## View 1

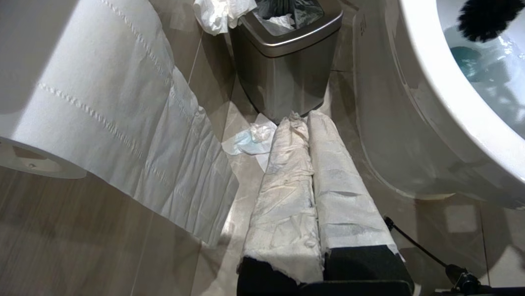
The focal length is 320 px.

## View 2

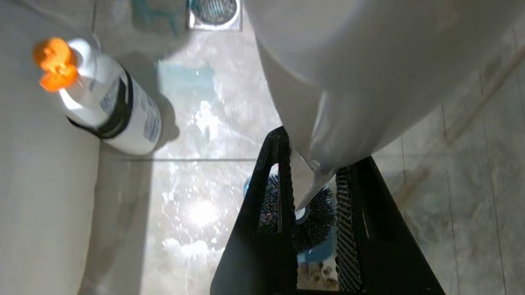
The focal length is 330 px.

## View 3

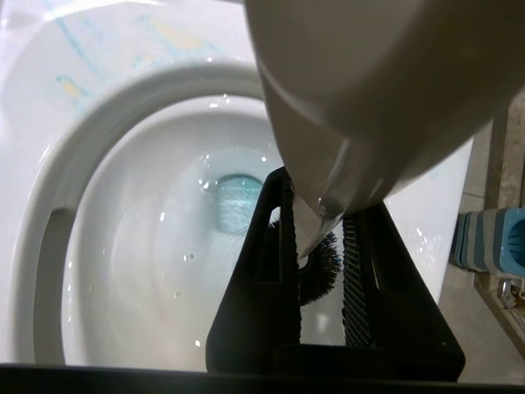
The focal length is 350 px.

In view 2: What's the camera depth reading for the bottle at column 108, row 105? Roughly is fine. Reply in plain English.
It's roughly 36cm from the lens.

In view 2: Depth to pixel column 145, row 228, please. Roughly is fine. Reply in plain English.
Looks like 52cm.

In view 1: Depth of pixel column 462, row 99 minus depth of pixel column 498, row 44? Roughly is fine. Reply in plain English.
Approximately -22cm.

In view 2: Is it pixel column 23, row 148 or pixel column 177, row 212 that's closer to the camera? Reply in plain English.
It looks like pixel column 23, row 148 is nearer.

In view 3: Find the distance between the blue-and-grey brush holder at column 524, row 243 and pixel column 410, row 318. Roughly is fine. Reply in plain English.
approx 59cm

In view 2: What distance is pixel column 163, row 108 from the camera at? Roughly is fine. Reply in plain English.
The depth is 56cm.

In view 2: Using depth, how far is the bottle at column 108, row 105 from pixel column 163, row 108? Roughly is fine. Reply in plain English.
They're about 20cm apart.

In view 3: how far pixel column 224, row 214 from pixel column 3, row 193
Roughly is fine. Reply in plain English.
The distance is about 24cm.

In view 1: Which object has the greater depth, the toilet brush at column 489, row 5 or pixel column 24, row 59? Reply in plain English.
The toilet brush at column 489, row 5 is farther.

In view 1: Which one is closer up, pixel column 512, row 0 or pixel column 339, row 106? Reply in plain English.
The nearer one is pixel column 512, row 0.

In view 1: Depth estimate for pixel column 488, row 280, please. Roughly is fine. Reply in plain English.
Depth: 65cm.

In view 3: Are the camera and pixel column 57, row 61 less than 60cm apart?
yes

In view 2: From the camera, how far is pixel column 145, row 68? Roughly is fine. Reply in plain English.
I'd estimate 57cm.

